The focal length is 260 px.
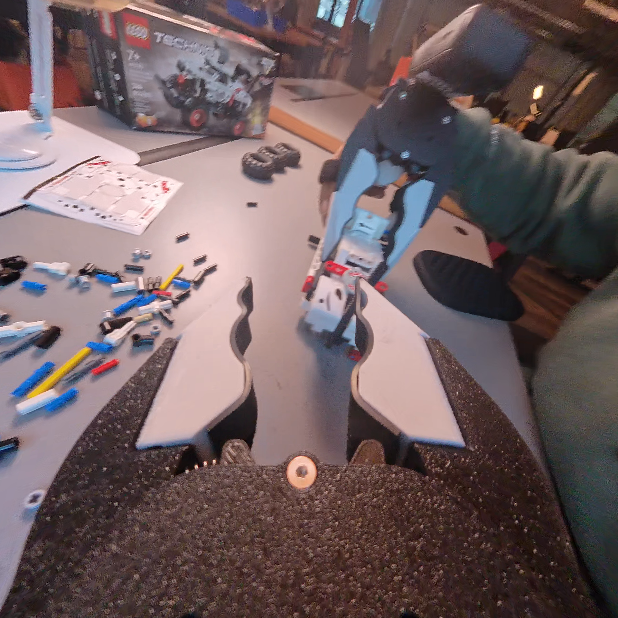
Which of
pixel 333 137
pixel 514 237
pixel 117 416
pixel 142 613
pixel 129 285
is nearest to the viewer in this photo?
pixel 142 613

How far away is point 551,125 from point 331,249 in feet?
20.405

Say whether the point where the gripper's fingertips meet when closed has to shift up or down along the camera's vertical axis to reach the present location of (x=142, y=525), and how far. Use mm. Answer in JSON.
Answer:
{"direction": "down", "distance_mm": 52}

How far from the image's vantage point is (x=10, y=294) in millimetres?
196

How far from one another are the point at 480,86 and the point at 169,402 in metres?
0.236

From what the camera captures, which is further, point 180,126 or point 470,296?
point 180,126

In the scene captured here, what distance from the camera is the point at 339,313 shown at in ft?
0.630

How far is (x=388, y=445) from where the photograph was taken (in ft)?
0.220

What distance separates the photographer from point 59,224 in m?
0.253

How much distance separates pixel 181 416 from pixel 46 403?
159mm

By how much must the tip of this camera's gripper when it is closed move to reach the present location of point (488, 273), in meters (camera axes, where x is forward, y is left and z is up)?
(0.293, -0.308, 0.046)

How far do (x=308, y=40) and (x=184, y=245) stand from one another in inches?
170.26

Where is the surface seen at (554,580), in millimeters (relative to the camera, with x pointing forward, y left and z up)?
(42, -40, -44)

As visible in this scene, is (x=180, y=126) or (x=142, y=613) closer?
(x=142, y=613)

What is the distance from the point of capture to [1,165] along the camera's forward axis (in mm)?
269

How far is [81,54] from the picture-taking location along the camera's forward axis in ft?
5.804

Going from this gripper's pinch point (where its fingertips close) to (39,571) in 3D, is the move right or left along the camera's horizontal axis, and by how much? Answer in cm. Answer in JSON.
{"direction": "left", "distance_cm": 4.5}

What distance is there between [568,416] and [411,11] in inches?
250.00

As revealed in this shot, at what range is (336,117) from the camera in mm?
809

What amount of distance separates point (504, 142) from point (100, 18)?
21.13 inches

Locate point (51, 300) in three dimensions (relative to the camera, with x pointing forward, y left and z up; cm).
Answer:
(20.3, 20.2, 0.7)

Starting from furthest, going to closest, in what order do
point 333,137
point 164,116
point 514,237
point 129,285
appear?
point 333,137 → point 164,116 → point 514,237 → point 129,285

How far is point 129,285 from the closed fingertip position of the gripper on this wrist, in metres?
0.173

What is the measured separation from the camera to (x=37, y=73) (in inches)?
11.57

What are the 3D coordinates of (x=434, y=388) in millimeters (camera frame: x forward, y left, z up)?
(75, -36, -23)

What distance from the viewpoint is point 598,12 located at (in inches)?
144.05

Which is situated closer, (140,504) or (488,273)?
(140,504)
